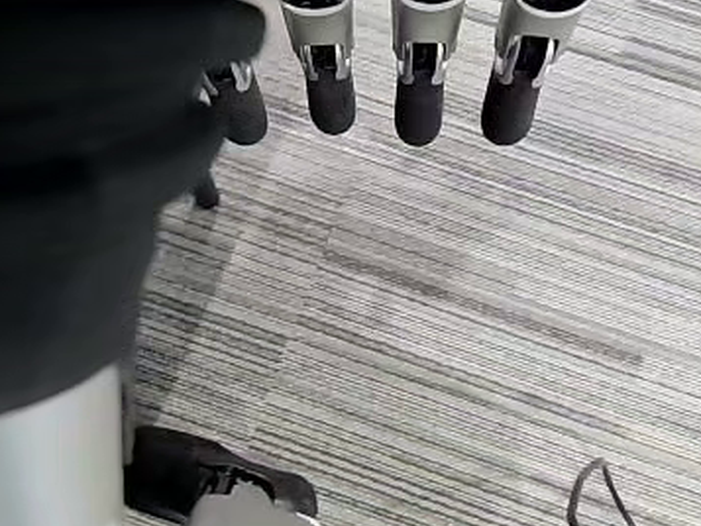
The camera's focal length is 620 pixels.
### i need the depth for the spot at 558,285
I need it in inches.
The spot at 558,285 sits about 24 in away.

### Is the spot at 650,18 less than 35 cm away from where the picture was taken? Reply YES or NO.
NO

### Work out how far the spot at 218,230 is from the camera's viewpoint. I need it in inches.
Looks like 24 in.

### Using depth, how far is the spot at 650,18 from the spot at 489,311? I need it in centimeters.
Approximately 40 cm.

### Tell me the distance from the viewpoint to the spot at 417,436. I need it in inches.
Looks like 22 in.

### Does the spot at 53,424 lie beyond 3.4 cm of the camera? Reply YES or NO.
YES

